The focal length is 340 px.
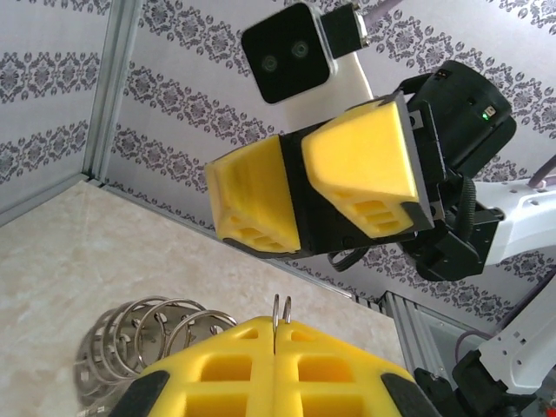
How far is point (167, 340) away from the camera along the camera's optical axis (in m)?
0.431

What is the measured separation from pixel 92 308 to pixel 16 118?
30.7 cm

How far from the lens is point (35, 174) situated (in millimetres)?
596

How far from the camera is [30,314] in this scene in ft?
1.358

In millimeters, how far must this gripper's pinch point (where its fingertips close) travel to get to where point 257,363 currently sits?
26

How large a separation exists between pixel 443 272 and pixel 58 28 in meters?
0.605

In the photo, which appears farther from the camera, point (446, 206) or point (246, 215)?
point (446, 206)

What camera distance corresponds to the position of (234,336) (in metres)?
0.079

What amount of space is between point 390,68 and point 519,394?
0.530 m

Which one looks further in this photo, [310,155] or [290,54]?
[290,54]

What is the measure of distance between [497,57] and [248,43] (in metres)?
0.586

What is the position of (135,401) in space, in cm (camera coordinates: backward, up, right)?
(-5.5, -3.1, -2.2)

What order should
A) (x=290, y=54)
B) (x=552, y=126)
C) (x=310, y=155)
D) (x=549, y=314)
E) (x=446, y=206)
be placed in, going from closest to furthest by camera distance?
(x=310, y=155), (x=290, y=54), (x=446, y=206), (x=549, y=314), (x=552, y=126)

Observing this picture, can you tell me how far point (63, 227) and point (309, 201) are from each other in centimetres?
52.1

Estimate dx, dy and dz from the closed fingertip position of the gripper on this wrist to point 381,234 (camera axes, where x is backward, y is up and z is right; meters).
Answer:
(-0.047, 0.024, 0.044)

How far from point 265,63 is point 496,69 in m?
0.584

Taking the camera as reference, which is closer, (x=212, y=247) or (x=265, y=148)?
(x=265, y=148)

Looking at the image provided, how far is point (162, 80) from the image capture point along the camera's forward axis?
0.669 meters

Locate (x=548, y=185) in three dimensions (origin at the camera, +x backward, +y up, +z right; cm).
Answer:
(-29.2, 2.2, 23.9)

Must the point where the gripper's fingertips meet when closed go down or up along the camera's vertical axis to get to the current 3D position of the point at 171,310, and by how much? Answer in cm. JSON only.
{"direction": "down", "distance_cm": 10.2}

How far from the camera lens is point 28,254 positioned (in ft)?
1.586

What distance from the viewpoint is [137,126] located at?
716 millimetres

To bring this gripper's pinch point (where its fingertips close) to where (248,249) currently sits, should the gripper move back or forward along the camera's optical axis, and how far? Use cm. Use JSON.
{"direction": "forward", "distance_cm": 6.9}

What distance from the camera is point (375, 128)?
10.8 cm

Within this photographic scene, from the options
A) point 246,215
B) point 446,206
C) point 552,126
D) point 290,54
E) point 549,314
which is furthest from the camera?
point 552,126

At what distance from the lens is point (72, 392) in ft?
1.192

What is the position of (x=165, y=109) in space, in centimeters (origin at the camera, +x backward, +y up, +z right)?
(-69.3, 20.6, -21.7)
